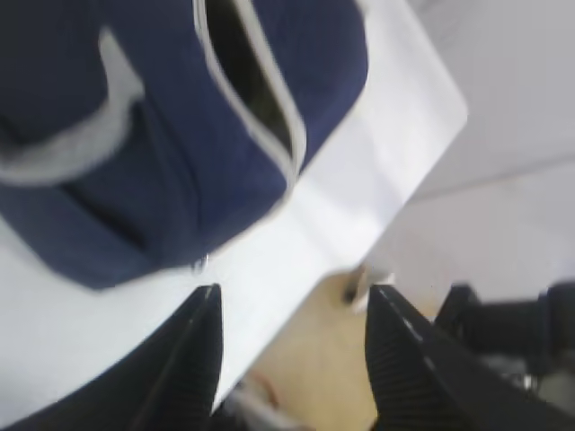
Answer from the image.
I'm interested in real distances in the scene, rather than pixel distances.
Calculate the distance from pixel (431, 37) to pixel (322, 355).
About 1024 millimetres
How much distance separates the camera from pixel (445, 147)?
About 653 millimetres
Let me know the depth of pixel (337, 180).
About 488 millimetres
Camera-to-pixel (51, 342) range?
About 286 millimetres
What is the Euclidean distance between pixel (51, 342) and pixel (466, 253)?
About 800 millimetres
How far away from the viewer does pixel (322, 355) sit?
About 1386 millimetres
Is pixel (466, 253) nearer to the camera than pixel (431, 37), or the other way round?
Pixel (431, 37)
